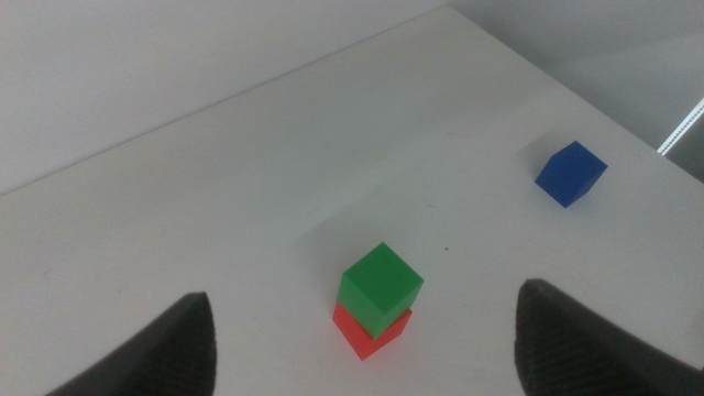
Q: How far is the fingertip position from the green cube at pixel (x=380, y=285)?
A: 28.5 cm.
